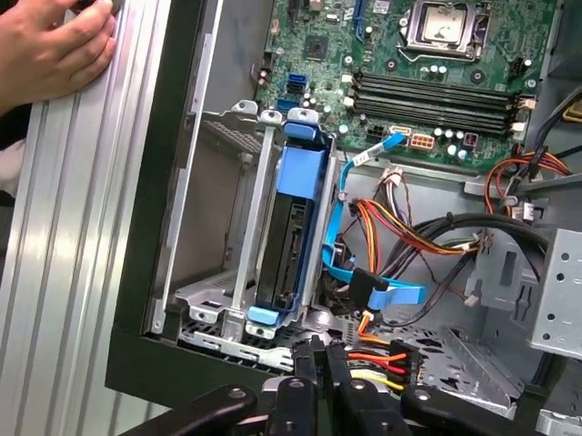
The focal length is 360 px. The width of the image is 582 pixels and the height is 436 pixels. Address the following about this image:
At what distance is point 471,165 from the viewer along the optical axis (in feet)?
1.041

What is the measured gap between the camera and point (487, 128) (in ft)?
1.017

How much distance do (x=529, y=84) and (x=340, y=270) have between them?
0.236 metres

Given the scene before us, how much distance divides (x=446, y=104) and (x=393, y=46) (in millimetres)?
73

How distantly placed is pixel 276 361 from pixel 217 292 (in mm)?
74

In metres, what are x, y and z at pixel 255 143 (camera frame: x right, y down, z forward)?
(-0.030, -0.065, 0.298)

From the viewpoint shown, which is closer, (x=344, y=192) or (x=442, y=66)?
(x=344, y=192)

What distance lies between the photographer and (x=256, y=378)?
0.189m

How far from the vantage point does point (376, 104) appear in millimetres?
324

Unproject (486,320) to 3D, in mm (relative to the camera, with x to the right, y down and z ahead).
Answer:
(175, 88, 319)

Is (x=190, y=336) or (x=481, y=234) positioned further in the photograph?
(x=481, y=234)

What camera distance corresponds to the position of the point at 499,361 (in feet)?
0.901

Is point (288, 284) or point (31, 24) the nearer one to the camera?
point (288, 284)

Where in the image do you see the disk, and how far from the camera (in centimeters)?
[288, 243], 20.7 centimeters

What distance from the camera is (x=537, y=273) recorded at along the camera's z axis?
211 mm

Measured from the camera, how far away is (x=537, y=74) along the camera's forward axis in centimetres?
30.7

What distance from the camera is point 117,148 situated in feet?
1.299

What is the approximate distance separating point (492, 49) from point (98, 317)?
481 millimetres
